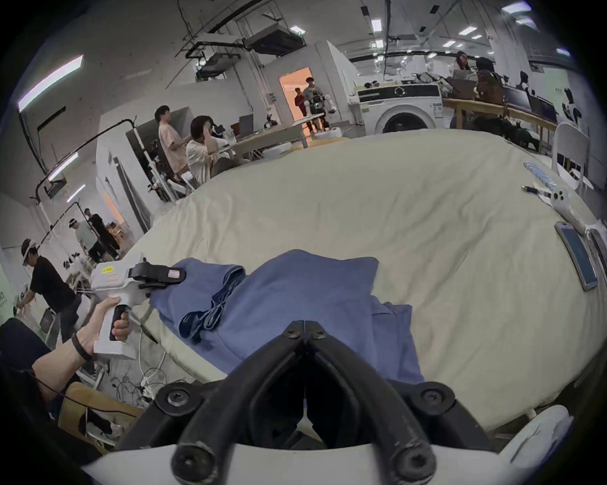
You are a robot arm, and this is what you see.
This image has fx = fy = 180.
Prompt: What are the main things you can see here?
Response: There is a blue garment on a cloth-covered surface, a hand-held gripper, a phone, a white front-loading washing machine and several people in the background.

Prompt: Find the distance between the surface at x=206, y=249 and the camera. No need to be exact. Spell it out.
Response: Sixteen inches.

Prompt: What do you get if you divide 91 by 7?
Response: Dividing 91 by 7 gives 13.

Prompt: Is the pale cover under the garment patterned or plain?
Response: Plain, with some wrinkles

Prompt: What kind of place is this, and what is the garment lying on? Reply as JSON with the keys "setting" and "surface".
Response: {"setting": "large indoor workspace", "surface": "pale beige-green cloth cover"}

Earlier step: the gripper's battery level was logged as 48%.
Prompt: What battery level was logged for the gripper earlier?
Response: 48%

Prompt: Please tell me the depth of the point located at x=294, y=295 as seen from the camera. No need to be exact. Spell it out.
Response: Eight inches.

